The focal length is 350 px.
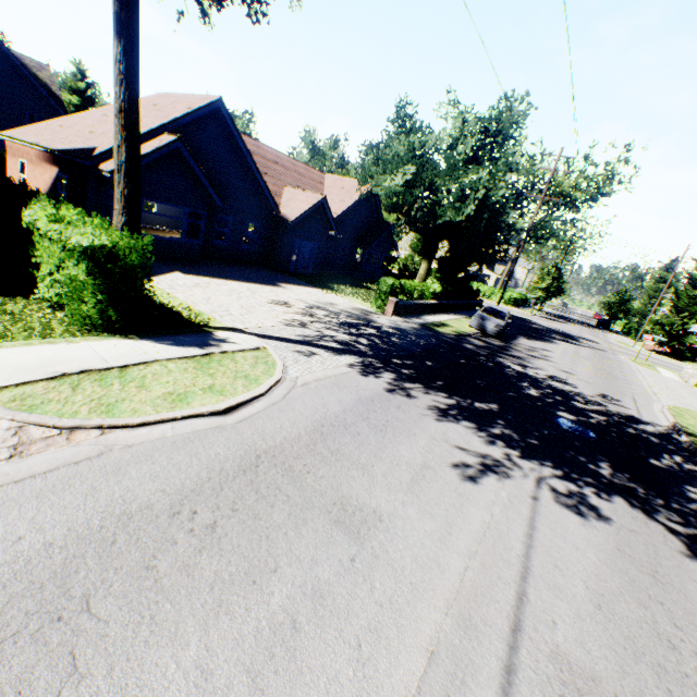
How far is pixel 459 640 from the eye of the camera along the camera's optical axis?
3.52 metres

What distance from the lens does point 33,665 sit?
2525 mm

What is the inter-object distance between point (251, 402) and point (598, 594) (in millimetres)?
6010

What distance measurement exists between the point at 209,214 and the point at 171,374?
591 inches

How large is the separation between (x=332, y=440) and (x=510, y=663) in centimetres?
369

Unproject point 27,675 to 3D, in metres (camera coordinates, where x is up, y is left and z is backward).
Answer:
(-2.32, 2.27, -2.47)

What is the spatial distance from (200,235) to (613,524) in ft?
62.7

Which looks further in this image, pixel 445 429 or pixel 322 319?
pixel 322 319

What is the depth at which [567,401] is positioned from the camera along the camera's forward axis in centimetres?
1260

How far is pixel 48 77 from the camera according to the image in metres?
35.9

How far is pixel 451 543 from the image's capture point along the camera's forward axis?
471 cm

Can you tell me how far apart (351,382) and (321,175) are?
89.8 ft

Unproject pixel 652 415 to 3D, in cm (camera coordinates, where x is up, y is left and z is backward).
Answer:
(-270, -1227, -1405)

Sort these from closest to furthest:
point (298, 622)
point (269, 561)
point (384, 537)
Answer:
1. point (298, 622)
2. point (269, 561)
3. point (384, 537)

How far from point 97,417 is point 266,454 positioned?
2464 millimetres

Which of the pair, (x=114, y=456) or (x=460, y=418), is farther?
(x=460, y=418)

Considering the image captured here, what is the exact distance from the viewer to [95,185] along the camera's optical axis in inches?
568

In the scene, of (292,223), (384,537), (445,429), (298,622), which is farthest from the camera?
(292,223)

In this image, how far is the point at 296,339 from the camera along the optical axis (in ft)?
35.4

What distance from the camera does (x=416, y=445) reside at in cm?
683

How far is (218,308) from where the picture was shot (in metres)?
11.8

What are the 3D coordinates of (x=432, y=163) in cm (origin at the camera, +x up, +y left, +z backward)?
(1208, -552, -2281)

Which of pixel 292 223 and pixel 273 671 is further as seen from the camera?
pixel 292 223
